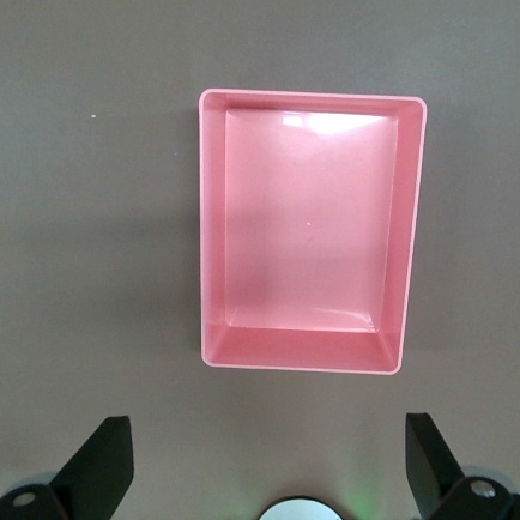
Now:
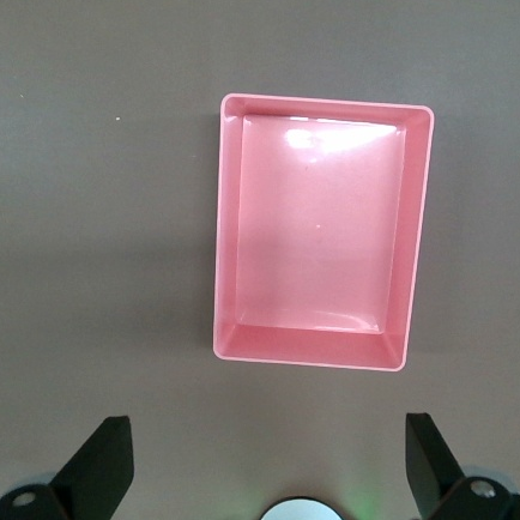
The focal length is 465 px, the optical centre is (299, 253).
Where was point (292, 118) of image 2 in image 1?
[277, 110]
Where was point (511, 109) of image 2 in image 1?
[509, 95]
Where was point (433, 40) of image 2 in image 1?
[425, 22]
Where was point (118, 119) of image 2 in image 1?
[93, 116]
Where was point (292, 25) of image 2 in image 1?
[275, 11]
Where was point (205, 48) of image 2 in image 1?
[182, 38]
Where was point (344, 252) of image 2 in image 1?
[336, 249]
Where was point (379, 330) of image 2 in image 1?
[374, 328]
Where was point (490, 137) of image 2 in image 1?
[487, 125]
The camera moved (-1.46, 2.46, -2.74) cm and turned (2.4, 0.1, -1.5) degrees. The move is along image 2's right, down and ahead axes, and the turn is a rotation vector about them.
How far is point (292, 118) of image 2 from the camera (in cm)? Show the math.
In image 1: (277, 110)
Lens distortion: small
Without the rotation = (277, 110) rotated by (-2.4, -0.1, 1.5) degrees = (280, 131)
Disparity in y = 131 - 118 = 13 px
Pixels from centre = 131 - 253 = -122 px
Depth = (focal length × move down - pixels from centre × move ahead) / disparity = (465 × 2.46 - (-122) × (-2.74)) / 13 = (1143.9 - 334.28) / 13 = 809.62 / 13 = 62.3 cm
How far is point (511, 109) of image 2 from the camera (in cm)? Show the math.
In image 1: (509, 95)
Lens distortion: small
Without the rotation = (509, 95) rotated by (-2.4, -0.1, 1.5) degrees = (509, 122)
Disparity in y = 122 - 109 = 13 px
Pixels from centre = 122 - 253 = -131 px
Depth = (focal length × move down - pixels from centre × move ahead) / disparity = (465 × 2.46 - (-131) × (-2.74)) / 13 = (1143.9 - 358.94) / 13 = 784.96 / 13 = 60.4 cm
